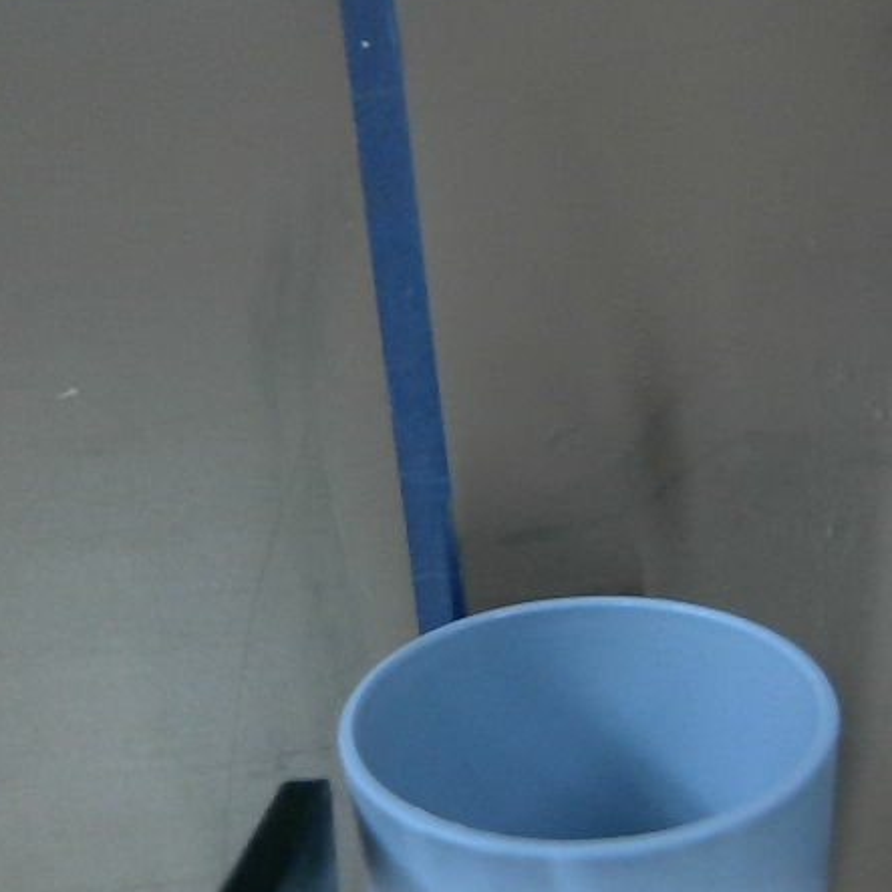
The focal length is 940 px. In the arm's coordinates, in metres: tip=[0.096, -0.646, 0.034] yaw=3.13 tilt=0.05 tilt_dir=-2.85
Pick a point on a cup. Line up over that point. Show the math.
Cup: pixel (570, 744)
Spot straight below the gripper: (611, 796)
Offset right in the picture ≈ -0.006 m
Offset up in the picture ≈ 0.002 m
Picture right, in the arm's axes = (cos(yaw), sin(yaw)) = (cos(3.13), sin(3.13)) = (-1.000, 0.012)
Picture up, in the arm's axes = (-sin(yaw), cos(yaw)) = (-0.012, -1.000)
Move = offset right * picture right + offset up * picture up = -0.006 * (-1.000, 0.012) + 0.002 * (-0.012, -1.000) = (0.006, -0.002) m
Target = tip + move = (0.096, -0.646) + (0.006, -0.002) = (0.102, -0.648) m
Distance to move = sqrt(0.006^2 + (-0.002)^2) = 0.006 m
Lined up already (within 0.02 m)? 0.006 < 0.02, so yes
